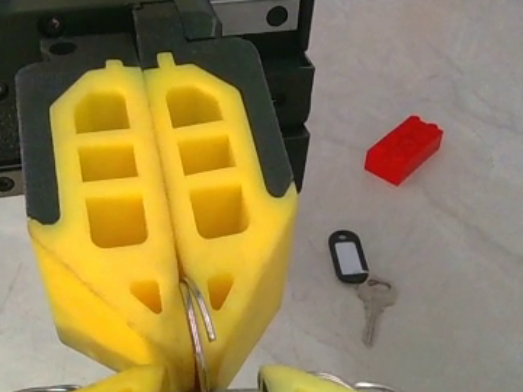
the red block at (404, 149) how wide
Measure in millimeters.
36 millimeters

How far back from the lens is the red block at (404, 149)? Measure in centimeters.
45.1 centimeters

